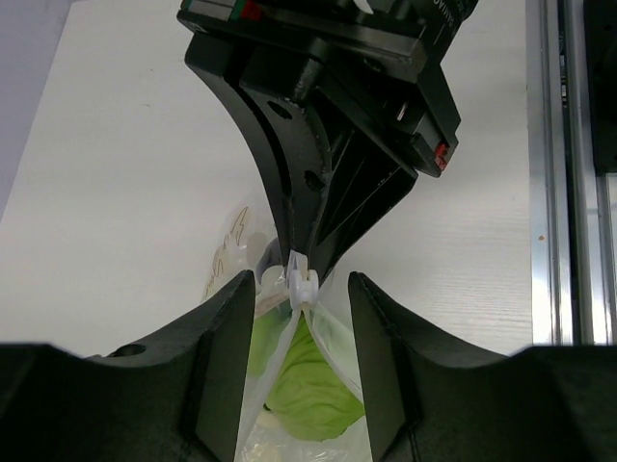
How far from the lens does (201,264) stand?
0.435 meters

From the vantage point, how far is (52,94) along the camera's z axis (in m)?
0.597

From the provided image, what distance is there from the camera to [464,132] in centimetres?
38.7

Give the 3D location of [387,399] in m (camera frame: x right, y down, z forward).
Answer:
(0.018, 0.039, 0.089)

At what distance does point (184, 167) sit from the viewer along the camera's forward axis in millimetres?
479

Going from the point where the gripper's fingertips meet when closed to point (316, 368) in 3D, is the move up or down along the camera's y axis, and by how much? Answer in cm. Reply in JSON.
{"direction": "down", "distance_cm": 7.1}

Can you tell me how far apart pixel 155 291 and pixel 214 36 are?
39.0 cm

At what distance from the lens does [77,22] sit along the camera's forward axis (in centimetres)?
63.1

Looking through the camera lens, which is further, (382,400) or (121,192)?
(121,192)

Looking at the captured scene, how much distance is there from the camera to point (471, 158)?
0.378 m

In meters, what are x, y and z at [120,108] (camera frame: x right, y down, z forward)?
(-0.276, -0.184, 0.543)

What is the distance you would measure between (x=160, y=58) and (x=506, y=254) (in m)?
0.529

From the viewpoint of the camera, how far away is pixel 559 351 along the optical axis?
0.035m

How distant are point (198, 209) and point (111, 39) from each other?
0.360 metres

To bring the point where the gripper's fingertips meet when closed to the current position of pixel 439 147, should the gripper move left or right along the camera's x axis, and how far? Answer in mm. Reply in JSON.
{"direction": "right", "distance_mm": 53}

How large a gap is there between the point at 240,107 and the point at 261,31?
0.030m

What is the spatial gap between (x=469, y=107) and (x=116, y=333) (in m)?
0.474

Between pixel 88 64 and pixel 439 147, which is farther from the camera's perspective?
pixel 88 64

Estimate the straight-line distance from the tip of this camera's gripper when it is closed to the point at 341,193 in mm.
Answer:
39

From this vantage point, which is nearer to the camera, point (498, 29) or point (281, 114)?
point (281, 114)

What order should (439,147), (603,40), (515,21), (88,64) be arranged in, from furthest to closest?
1. (88,64)
2. (515,21)
3. (603,40)
4. (439,147)

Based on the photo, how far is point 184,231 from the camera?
1.488 feet

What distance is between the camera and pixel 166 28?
1.842 feet

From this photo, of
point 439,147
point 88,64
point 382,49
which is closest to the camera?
point 382,49

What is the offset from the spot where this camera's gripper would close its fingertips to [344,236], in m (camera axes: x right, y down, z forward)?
(0.018, -0.018, 0.026)

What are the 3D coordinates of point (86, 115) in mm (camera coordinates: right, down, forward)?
(-337, -179, 561)

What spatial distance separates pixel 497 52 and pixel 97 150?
52.8 centimetres
